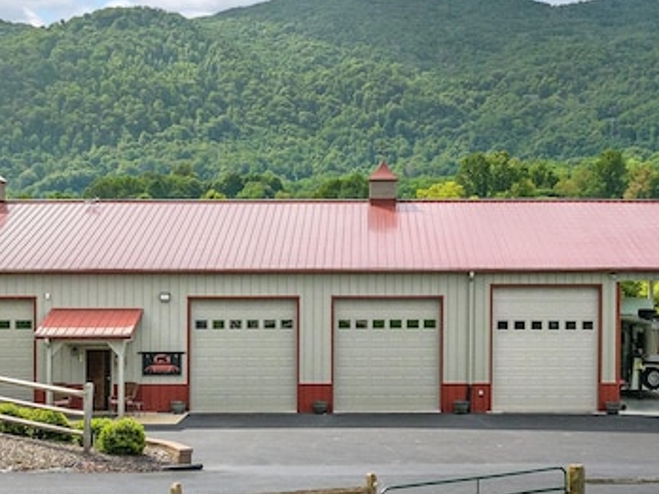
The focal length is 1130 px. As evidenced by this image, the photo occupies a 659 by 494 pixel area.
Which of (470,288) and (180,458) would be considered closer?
(180,458)

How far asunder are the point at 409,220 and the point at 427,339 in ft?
15.8

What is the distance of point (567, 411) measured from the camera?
2912 centimetres

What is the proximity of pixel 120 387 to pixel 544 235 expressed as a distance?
12535mm

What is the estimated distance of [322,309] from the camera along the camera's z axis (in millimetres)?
28840

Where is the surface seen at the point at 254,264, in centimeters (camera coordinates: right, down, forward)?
(-193, 44, 2894)

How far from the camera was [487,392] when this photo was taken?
29.0 meters

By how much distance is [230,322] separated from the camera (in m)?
28.8

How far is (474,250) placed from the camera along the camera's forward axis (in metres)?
30.3

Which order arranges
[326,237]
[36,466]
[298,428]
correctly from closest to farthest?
[36,466] < [298,428] < [326,237]

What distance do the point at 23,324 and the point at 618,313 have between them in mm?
15314

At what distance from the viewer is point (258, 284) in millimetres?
28735

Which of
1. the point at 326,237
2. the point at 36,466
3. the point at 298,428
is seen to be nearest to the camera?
the point at 36,466

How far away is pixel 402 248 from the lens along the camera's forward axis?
30.3 m

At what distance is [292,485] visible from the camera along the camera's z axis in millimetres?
17883

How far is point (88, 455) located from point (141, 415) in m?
7.93

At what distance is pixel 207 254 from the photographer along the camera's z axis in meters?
29.5

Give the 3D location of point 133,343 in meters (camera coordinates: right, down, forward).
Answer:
(-4.97, 2.45, 28.19)

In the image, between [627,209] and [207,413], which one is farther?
[627,209]

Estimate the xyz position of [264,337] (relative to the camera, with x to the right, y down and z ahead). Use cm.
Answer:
(-168, 234, 2880)

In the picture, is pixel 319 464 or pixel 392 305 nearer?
pixel 319 464

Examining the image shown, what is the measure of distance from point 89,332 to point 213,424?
12.7 ft

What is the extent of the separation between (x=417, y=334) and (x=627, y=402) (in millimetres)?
6294
